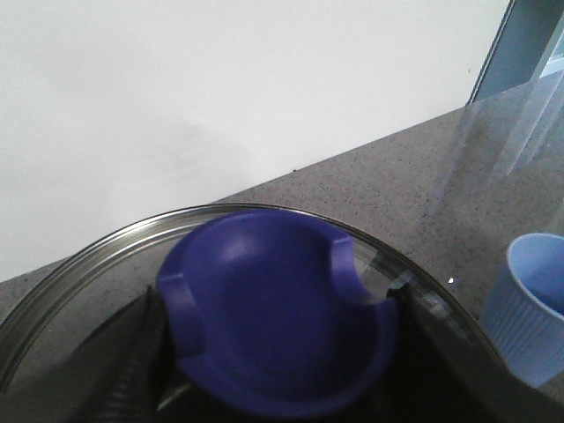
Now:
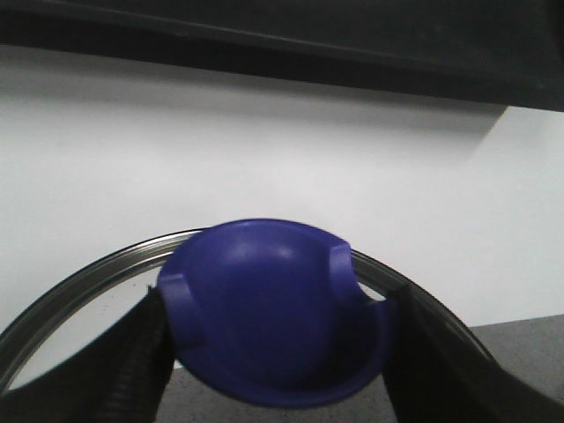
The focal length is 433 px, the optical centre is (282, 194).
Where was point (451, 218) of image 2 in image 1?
[283, 38]
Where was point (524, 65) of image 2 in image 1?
out of view
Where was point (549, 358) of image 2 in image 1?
[410, 167]
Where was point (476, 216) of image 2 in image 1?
[311, 31]
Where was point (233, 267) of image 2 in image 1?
moved
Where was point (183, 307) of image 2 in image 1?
on the gripper
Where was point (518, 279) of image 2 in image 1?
[372, 98]
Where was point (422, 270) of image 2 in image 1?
[268, 107]
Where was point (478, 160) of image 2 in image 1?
out of view
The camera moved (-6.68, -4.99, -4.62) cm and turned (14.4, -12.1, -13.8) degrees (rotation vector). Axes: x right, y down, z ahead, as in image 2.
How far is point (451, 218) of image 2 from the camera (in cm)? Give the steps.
Same point in image 1: (283, 38)
Lens distortion: small
With the camera's turn undone = (283, 38) rotated by (-14.4, 12.1, 13.8) degrees = (397, 165)
Disparity in x = 397 - 451 = -54 px
Pixels from centre = 397 - 282 = 115 px
Depth = (focal length * move right - pixels from centre * move ahead) / disparity = (433 * (-6.68) - 115 * (-4.62)) / (-54) = (-2892.44 - (-531.3)) / (-54) = -2361.14 / (-54) = 43.7 cm
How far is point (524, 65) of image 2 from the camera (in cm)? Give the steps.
Same point in image 1: out of view, so can't triangulate
Estimated depth ~ 30.6 cm
